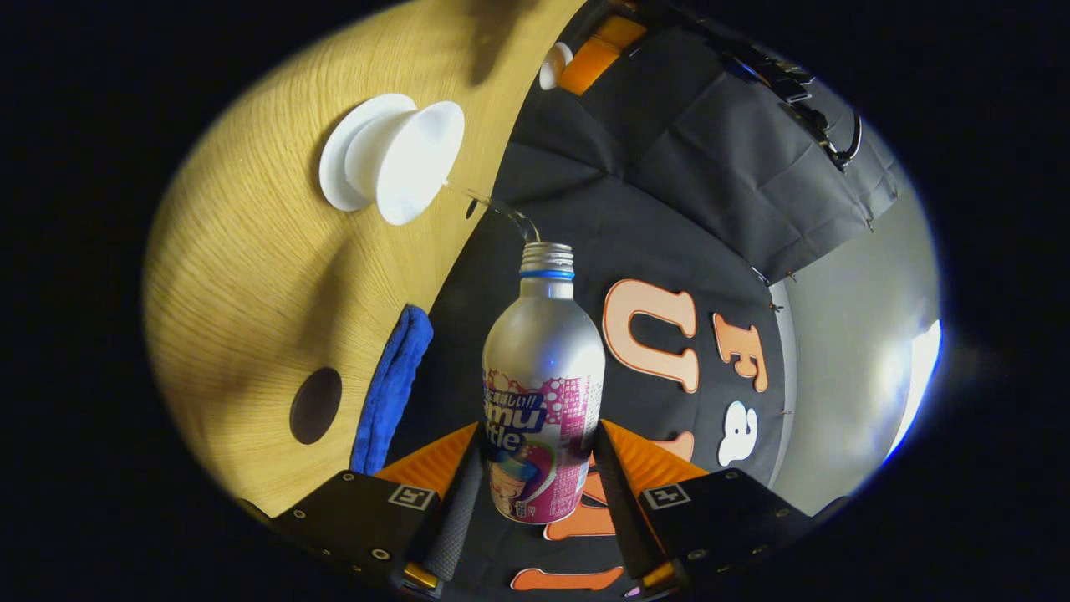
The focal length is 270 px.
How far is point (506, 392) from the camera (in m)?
0.106
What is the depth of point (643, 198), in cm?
72.8
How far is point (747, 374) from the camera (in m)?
0.642
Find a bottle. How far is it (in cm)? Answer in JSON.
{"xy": [543, 402], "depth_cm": 10.3}
